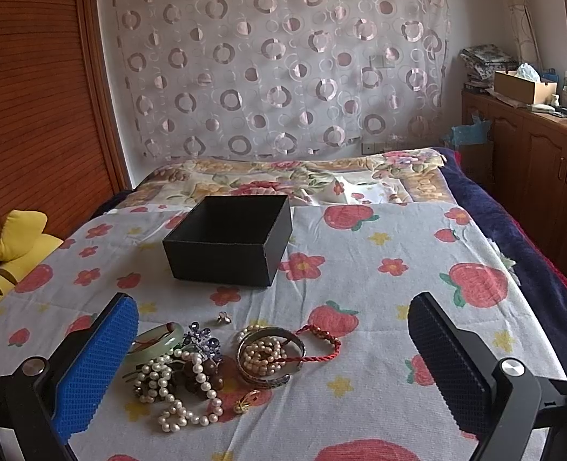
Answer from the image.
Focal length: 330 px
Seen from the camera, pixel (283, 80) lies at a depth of 199.1 cm.
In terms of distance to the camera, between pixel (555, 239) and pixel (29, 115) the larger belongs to pixel (555, 239).
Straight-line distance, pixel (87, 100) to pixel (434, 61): 203.2 cm.
